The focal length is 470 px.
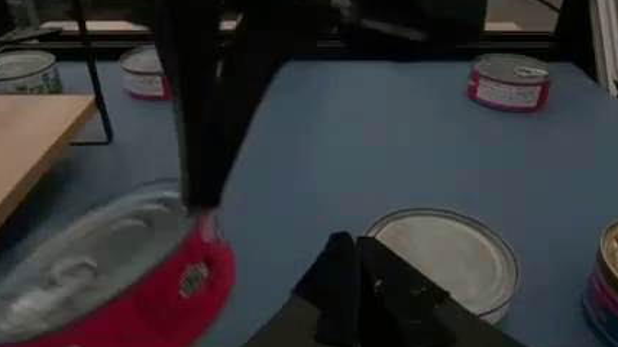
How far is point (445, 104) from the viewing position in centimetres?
49.7

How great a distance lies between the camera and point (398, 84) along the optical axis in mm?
542

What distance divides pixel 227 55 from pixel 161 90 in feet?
1.182

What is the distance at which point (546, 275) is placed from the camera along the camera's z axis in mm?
290

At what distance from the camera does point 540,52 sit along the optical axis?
607 millimetres

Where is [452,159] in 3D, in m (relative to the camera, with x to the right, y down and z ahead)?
(0.125, -0.012, 0.404)

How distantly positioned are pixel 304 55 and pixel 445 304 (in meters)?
0.559

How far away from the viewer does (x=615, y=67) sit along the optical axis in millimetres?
529

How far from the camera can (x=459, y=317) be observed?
0.220ft

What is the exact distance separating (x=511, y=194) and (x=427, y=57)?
0.299 meters

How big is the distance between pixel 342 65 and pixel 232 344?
0.418 m

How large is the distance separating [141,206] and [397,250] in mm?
145

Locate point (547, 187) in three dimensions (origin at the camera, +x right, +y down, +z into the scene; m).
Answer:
(0.192, 0.011, 0.370)

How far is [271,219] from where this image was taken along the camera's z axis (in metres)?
0.337

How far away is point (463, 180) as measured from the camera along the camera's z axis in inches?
14.89

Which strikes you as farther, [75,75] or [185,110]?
[75,75]

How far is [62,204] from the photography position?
351 millimetres

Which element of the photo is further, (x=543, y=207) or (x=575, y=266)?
(x=543, y=207)

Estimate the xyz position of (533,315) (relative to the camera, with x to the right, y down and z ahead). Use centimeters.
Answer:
(12.9, 8.2, 26.3)

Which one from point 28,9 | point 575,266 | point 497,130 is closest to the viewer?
point 575,266

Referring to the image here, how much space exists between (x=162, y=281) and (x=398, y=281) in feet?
0.295

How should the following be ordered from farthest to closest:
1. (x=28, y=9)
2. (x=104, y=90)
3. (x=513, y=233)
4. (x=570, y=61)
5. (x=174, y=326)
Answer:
(x=28, y=9) → (x=570, y=61) → (x=104, y=90) → (x=513, y=233) → (x=174, y=326)

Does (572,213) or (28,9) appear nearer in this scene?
(572,213)
